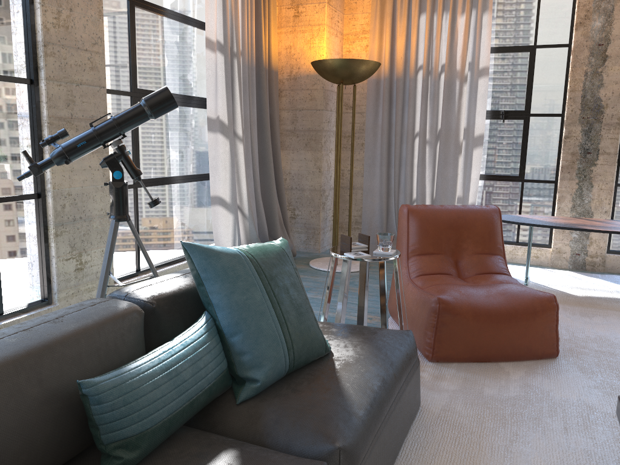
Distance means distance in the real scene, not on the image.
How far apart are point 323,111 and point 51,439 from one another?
448 cm

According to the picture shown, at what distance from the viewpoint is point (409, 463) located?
6.39 ft

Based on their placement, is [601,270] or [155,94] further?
[601,270]

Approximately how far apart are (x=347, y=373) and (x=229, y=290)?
0.49 m

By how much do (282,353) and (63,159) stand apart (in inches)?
61.5

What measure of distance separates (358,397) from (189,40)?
11.2 ft

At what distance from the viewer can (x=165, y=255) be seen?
4.15m

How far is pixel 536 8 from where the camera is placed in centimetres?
497

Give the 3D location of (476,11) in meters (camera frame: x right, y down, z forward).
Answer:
(1.55, -2.06, 5.02)

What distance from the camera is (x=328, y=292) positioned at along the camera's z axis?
267 centimetres

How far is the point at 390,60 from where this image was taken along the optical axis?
5306 mm

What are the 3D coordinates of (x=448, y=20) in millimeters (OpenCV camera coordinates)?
(1315, -2018, 5105)

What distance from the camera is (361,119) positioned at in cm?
570

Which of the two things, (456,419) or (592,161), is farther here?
(592,161)

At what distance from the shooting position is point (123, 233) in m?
3.70

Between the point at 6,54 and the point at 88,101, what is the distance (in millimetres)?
518

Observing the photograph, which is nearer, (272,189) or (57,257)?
(57,257)

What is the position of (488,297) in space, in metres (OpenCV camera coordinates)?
(0.97, 0.35, 2.91)

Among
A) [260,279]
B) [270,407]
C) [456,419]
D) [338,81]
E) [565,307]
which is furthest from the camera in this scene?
[338,81]

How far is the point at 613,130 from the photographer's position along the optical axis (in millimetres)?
4801

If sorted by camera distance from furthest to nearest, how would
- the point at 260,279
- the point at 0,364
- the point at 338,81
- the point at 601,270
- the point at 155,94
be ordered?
1. the point at 601,270
2. the point at 338,81
3. the point at 155,94
4. the point at 260,279
5. the point at 0,364

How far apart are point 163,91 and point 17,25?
94cm

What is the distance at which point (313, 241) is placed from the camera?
556cm
